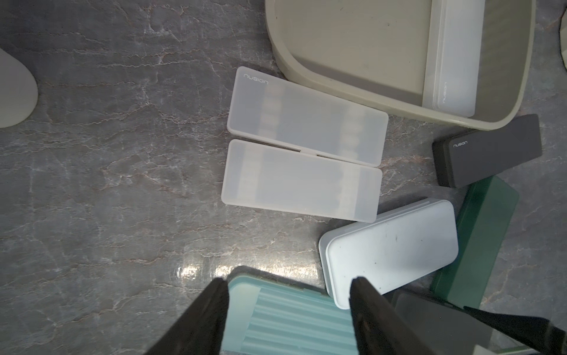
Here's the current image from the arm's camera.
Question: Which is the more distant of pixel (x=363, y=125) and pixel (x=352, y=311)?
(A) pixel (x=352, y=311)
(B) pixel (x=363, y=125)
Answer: (B)

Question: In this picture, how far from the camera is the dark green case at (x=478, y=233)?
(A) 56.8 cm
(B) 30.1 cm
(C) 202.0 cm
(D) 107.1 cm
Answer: (B)

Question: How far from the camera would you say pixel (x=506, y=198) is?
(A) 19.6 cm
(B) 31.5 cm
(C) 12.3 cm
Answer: (B)

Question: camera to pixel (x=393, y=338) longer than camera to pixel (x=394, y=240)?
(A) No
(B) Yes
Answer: (A)

